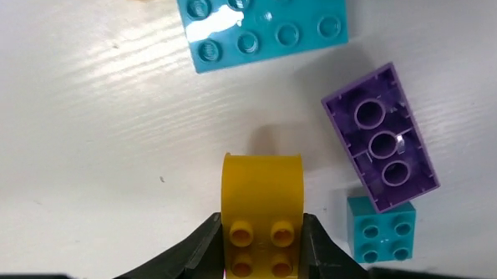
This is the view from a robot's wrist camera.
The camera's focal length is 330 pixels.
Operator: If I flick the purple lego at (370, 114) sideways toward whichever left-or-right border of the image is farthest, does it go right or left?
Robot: Left
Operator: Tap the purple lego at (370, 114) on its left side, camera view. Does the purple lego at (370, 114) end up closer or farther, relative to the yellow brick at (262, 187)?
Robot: Farther
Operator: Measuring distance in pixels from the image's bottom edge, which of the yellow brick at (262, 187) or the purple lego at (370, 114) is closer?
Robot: The yellow brick
